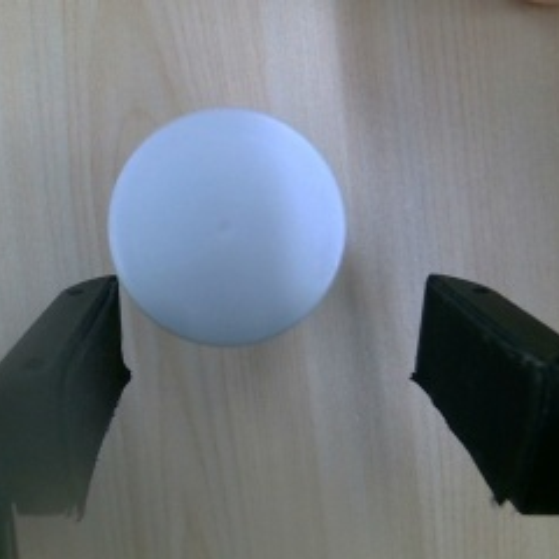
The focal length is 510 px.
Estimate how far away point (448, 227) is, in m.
0.14
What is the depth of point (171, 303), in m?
0.09
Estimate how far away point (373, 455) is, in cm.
14.6
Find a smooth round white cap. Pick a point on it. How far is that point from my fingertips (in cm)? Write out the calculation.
Where the fingertips would meet: pixel (264, 318), depth ≈ 11.2 cm
Smooth round white cap: pixel (227, 229), depth ≈ 8.4 cm
Ahead = object depth - fingertip depth = 8.4 - 11.2 = -2.8 cm
Right of the fingertips ≈ -0.8 cm
Down from the fingertips ≈ -1.7 cm
Distance = sqrt(ahead^2 + right^2 + down^2) = sqrt((-2.8)^2 + (-0.8)^2 + (-1.7)^2) = 3.4 cm
